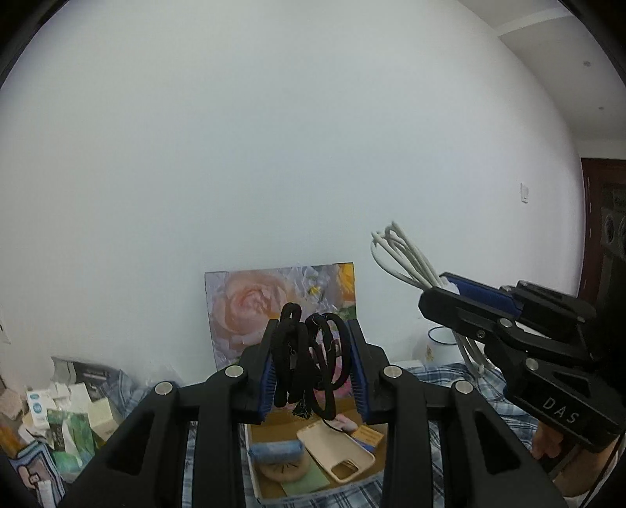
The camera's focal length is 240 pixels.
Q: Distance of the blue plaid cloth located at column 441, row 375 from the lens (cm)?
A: 47.0
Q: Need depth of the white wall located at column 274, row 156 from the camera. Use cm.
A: 46.1
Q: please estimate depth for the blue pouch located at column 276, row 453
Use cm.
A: 26.1
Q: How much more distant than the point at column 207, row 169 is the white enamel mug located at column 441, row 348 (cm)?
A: 8.0
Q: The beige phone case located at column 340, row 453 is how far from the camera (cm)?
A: 30.0
